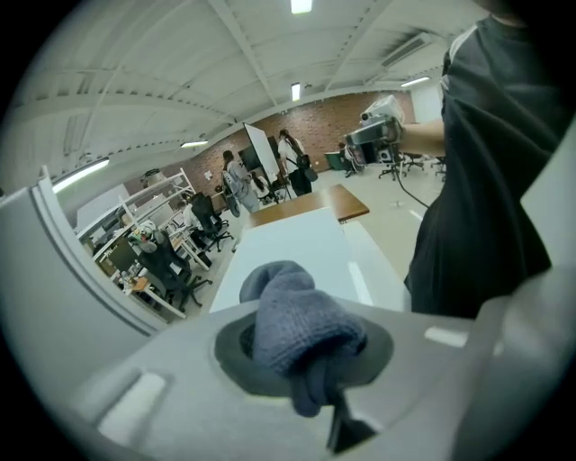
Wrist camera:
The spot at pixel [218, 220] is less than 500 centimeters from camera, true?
yes
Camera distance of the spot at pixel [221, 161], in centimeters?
about 398.0 centimeters
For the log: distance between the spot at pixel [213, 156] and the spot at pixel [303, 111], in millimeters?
about 3216 millimeters
